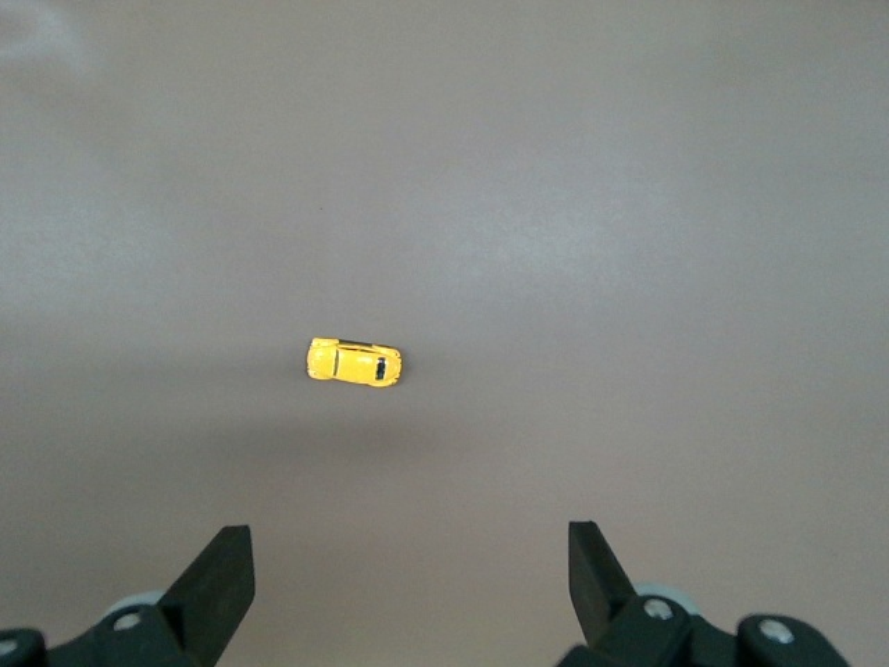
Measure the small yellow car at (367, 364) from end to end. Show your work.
True span ≈ 10.4 cm
Edge pixels: (307, 356), (400, 369)
Span in pixels = √((400 - 307)² + (369 - 356)²) = 94 px
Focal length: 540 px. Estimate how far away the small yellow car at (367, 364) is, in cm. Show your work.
Depth = focal length · true span / span in pixels = 540 · 10.4 / 94 = 59.7 cm
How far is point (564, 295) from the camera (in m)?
0.613
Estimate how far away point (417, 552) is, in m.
0.639
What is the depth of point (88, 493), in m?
0.633
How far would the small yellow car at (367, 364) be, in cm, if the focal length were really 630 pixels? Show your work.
Depth = focal length · true span / span in pixels = 630 · 10.4 / 94 = 69.7 cm
